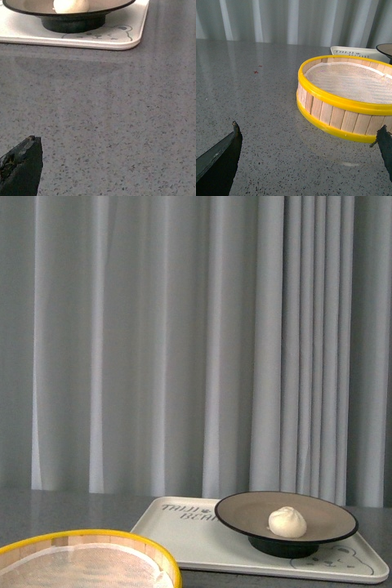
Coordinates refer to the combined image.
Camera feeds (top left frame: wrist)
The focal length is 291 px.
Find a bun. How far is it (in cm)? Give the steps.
Pixel: (71, 1)
Endpoints: (53, 1), (88, 1)
Apparent size = 88 - 53 = 35 px
True size ~ 5.7 cm
Depth = focal length * true size / apparent size = 291 * 5.7 / 35 = 47.4 cm
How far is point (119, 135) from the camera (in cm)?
27.1
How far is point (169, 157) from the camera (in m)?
0.25
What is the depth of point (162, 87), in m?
0.34
